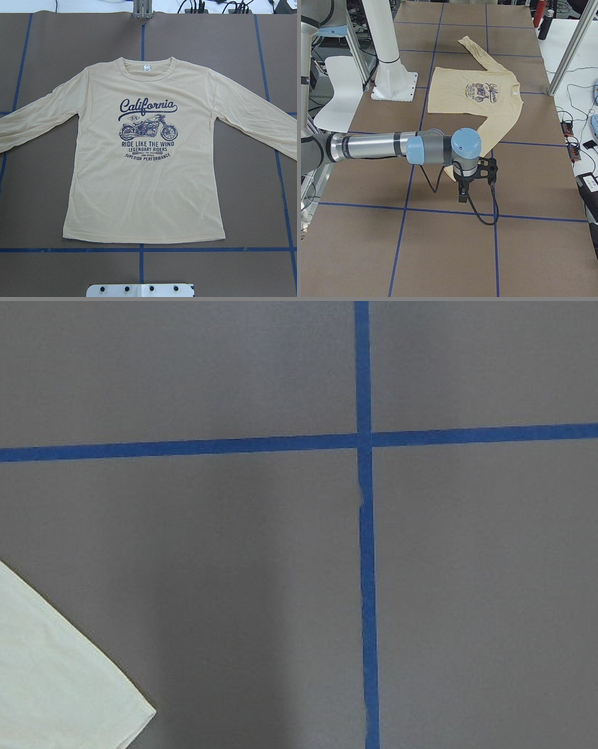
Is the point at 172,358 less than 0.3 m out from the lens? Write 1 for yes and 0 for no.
0

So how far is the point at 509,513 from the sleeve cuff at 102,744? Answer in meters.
0.324 m

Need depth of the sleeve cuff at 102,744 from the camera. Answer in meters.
0.367 m

